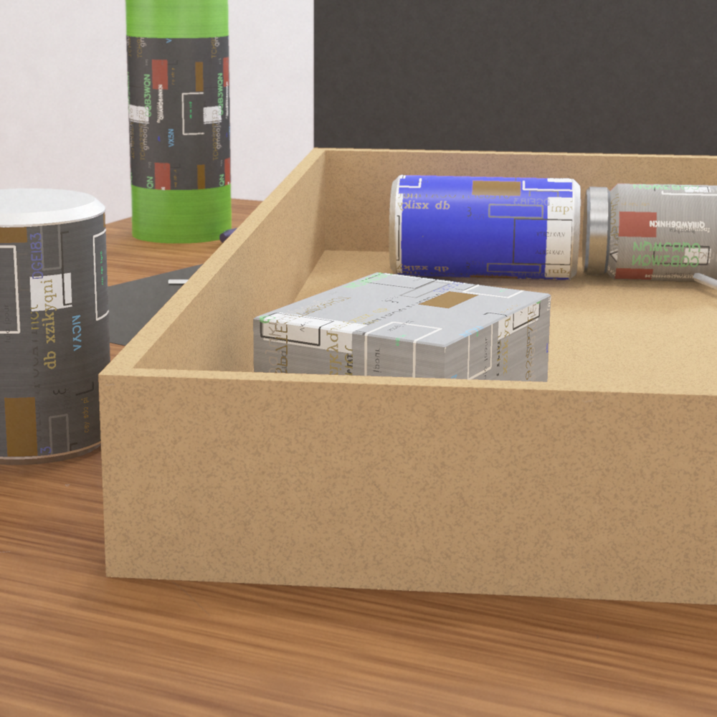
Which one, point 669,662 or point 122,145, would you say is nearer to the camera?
point 669,662

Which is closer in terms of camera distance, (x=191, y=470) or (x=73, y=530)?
(x=191, y=470)

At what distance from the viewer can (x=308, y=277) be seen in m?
1.033

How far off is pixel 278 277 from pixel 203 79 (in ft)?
0.968

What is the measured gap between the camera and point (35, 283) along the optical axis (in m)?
0.653

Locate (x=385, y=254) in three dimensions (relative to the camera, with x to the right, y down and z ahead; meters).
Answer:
(0.019, -0.074, 1.109)

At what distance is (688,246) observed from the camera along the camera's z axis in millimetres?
997

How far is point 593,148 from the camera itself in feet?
4.823

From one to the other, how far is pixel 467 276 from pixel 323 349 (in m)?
0.357

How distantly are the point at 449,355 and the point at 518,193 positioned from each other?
365mm

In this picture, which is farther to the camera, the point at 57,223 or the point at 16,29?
the point at 16,29

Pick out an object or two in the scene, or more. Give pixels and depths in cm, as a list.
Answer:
- can (485, 227): 99.9 cm

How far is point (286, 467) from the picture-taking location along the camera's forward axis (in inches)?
21.30

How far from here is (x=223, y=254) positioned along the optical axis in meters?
0.743

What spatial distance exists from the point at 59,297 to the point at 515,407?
227mm

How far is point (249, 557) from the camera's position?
1.808ft

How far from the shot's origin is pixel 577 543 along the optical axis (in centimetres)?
53.8

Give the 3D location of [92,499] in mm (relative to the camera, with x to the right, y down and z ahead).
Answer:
(-108, 57, 636)
